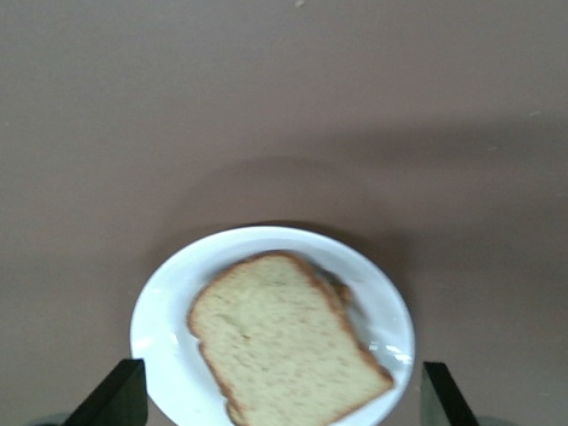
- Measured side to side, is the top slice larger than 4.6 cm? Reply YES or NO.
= YES
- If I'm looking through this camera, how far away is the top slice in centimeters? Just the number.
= 33.9
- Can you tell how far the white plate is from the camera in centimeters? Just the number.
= 39.8
